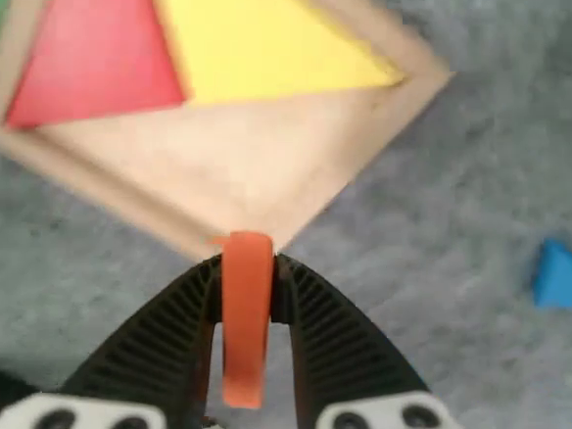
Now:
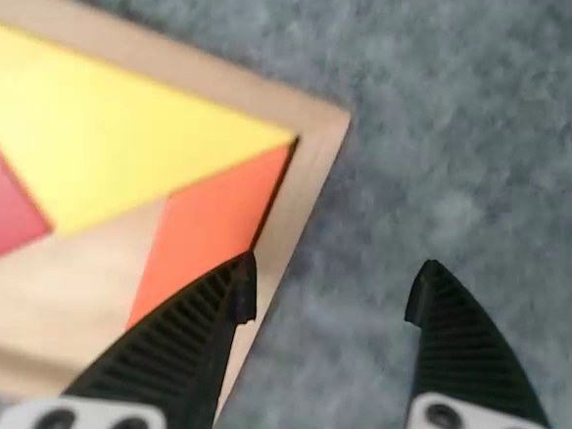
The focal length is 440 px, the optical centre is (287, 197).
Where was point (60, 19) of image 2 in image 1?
out of view
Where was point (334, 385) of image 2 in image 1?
[463, 272]
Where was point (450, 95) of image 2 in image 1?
out of view
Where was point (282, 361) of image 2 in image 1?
[428, 249]
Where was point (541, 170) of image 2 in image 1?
out of view
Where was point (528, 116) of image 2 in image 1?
out of view
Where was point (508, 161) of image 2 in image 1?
out of view
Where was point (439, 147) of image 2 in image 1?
out of view
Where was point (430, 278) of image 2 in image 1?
on the gripper
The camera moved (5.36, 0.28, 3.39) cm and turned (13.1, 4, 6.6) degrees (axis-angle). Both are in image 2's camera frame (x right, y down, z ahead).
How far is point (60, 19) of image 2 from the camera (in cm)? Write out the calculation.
Match in image 1: out of view, so can't triangulate
Depth: about 10.2 cm
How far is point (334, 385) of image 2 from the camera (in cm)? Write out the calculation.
Match in image 1: (463, 272)
Lens distortion: small
Without the rotation = (463, 272) rotated by (-13.1, -4, -6.6) degrees = (451, 357)
Disparity in x = 451 - 334 = 117 px
Pixels from centre = 451 - 287 = 164 px
Depth = (focal length * move right - pixels from centre * move ahead) / disparity = (440 * 5.36 - 164 * 3.39) / 117 = (2358.4 - 555.96) / 117 = 1802.44 / 117 = 15.4 cm
